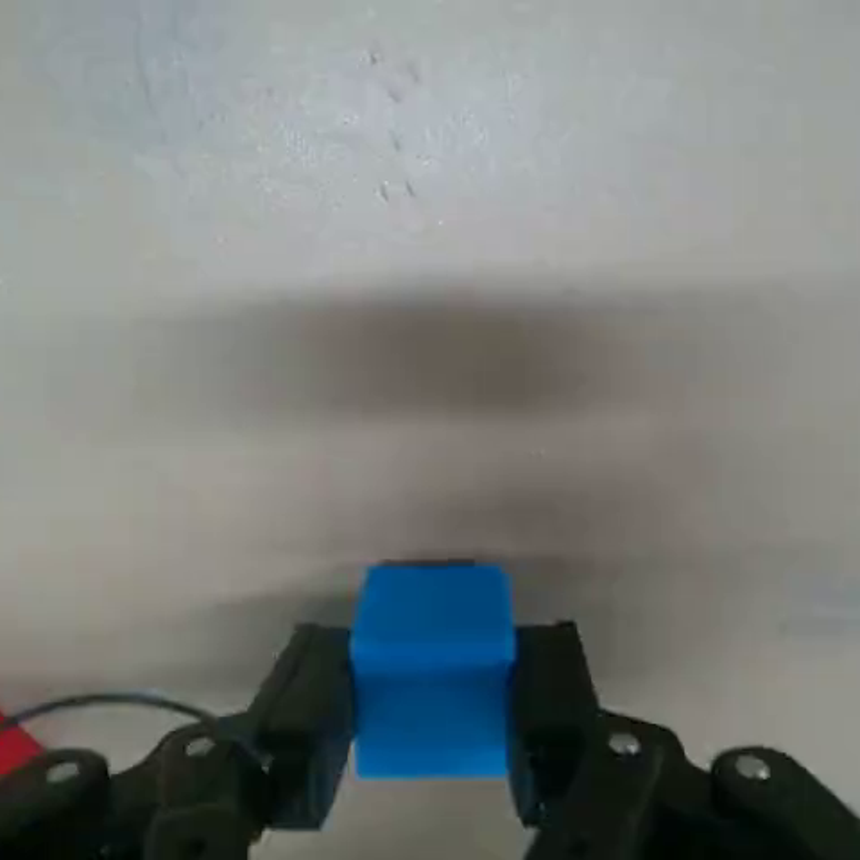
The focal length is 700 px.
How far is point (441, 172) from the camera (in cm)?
15.5
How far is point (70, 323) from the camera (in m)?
0.161
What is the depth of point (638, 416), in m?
0.172
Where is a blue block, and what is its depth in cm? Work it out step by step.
Position in the image: (434, 636)
Edge pixels: (433, 567), (433, 776)
Apparent size = 776 - 567 = 209 px
True size ≈ 4.2 cm
Depth = focal length × true size / apparent size = 700 × 4.2 / 209 = 14.1 cm
